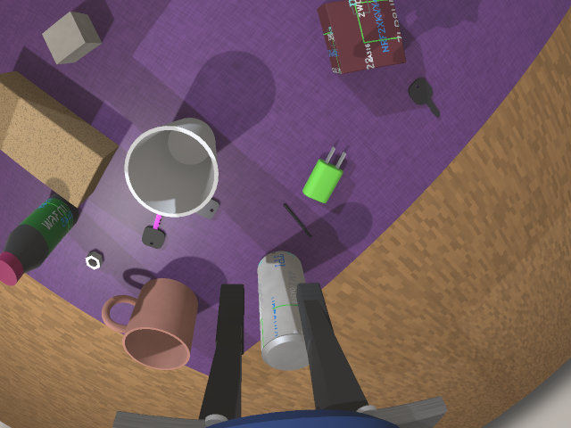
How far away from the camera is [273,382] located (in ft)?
5.596

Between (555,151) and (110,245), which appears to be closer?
(110,245)

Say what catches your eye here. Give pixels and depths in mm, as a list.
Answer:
- can (281, 311): 280 mm
- cup (173, 168): 289 mm
- charger (324, 178): 315 mm
- box (361, 35): 238 mm
- key (207, 209): 332 mm

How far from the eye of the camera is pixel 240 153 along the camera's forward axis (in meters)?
0.312

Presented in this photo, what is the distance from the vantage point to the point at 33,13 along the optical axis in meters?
0.208

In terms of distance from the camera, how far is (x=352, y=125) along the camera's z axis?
31.0 cm

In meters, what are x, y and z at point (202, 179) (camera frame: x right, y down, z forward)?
(-0.072, -0.030, 0.270)

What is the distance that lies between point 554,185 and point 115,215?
75.26 inches

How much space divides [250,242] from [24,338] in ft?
6.712

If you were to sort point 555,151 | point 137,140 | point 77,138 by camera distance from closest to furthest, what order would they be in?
point 137,140 < point 77,138 < point 555,151

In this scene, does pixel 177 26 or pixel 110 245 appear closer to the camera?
pixel 177 26

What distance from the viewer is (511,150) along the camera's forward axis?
3.830 feet

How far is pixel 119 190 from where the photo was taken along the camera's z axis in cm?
31.3

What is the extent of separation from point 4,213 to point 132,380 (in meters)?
1.770

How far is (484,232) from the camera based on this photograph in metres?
1.355

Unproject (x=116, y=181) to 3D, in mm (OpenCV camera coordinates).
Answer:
(-181, -35, 308)

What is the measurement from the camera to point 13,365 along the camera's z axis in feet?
5.091

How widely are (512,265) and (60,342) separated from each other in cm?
266.5
